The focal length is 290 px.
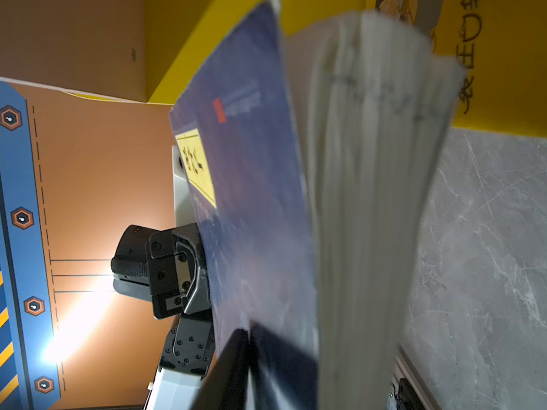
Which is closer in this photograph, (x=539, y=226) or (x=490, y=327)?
(x=539, y=226)

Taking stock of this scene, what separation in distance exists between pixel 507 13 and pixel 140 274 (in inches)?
13.51

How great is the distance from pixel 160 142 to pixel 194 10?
403 millimetres

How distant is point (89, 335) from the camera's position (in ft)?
2.449

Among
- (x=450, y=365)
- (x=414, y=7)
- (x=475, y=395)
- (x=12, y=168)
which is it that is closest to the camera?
(x=414, y=7)

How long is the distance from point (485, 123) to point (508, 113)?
13 mm

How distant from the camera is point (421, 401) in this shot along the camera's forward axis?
510mm

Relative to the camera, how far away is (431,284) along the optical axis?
1.562ft

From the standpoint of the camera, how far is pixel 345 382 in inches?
2.48

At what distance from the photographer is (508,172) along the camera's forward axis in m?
0.322

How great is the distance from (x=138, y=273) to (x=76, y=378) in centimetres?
65.9

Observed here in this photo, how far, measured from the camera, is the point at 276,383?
8.2 centimetres

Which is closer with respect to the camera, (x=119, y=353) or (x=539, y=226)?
(x=539, y=226)

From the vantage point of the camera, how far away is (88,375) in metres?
0.777

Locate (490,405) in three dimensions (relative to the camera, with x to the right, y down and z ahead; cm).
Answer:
(26.3, 22.5, 36.3)

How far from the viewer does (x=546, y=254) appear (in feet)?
0.929

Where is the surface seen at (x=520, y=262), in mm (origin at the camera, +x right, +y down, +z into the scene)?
(270, 58, 313)

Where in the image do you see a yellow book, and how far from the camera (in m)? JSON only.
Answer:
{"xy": [513, 14], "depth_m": 0.114}
